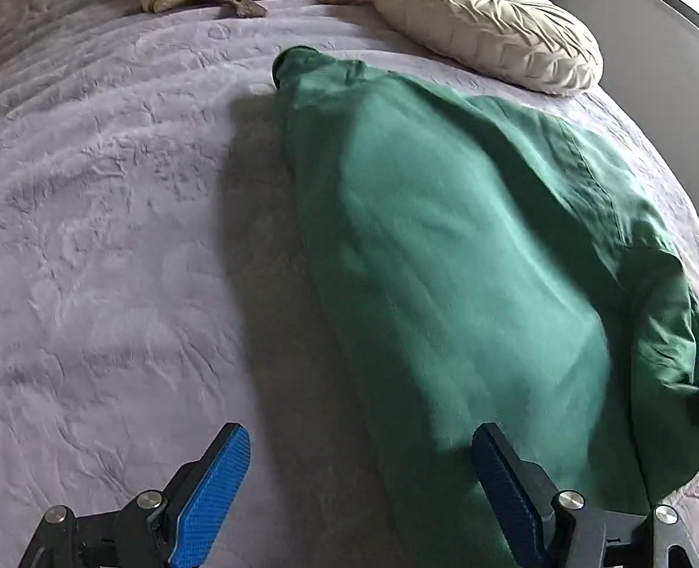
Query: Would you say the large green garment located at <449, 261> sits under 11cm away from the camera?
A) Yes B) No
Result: B
